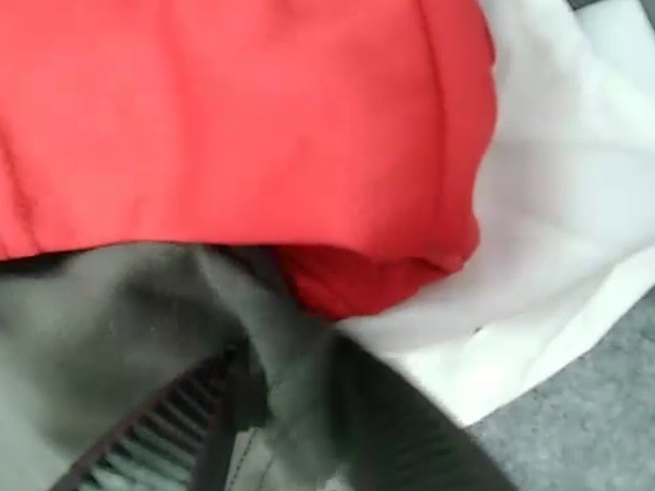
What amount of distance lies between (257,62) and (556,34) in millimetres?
58

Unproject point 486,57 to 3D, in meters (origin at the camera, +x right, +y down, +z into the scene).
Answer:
(0.025, -0.029, 0.092)

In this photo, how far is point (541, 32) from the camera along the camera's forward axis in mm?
110

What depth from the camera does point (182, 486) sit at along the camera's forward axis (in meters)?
0.085

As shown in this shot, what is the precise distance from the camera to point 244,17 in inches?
3.47

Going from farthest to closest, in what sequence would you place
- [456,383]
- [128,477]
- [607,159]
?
1. [456,383]
2. [607,159]
3. [128,477]

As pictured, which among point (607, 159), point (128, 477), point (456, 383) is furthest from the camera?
point (456, 383)

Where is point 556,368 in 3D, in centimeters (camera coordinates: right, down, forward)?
(6.2, 3.3, 15.9)

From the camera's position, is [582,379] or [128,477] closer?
[128,477]

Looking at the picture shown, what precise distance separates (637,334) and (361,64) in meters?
0.115

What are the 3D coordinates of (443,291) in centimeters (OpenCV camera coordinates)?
(2.4, 1.0, 12.2)

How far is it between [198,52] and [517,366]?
106 millimetres

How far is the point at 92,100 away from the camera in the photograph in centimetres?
9.4

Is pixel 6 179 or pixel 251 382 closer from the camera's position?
pixel 6 179

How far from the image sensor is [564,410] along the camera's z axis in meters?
0.163

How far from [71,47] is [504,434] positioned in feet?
0.483

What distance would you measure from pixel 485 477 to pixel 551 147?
0.197 feet

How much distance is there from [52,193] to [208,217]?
29 mm

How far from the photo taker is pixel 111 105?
0.308ft

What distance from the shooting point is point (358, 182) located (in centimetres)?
8.9

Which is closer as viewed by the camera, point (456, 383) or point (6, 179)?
point (6, 179)

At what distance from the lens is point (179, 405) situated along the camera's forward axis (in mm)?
103

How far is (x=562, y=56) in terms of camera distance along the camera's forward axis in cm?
11.0
